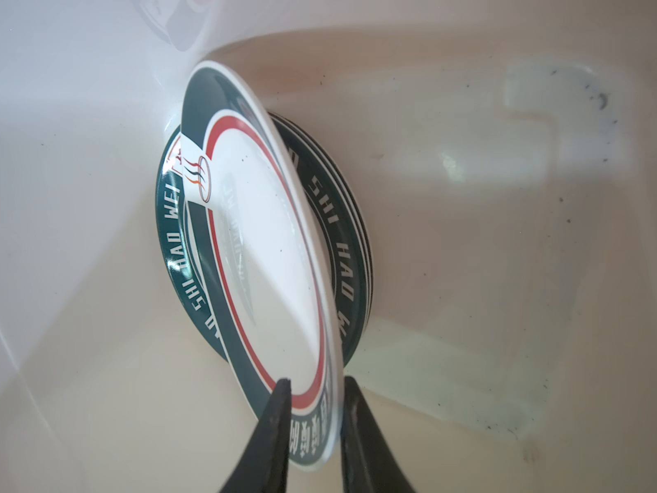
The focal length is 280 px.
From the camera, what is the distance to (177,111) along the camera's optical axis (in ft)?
0.64

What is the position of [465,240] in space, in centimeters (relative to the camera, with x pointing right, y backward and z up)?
(6.8, -14.1, 0.3)

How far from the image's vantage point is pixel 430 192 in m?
0.14

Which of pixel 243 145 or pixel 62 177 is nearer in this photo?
pixel 243 145

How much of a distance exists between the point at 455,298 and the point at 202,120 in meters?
0.17

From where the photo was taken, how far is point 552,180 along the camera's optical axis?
118 mm

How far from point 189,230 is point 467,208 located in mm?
187

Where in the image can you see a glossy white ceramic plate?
(269, 256)

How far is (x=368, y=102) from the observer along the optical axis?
0.14 metres

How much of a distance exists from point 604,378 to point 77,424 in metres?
0.31

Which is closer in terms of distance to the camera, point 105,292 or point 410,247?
point 410,247

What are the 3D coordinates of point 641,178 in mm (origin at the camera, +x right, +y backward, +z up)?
(114, -106, 23)

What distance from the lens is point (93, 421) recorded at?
0.19 m

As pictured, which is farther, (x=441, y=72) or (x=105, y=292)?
(x=105, y=292)

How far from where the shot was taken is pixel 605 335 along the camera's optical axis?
128 millimetres

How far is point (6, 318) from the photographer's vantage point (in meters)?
0.17

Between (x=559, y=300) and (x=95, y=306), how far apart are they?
293mm

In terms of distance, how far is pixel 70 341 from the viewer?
192mm
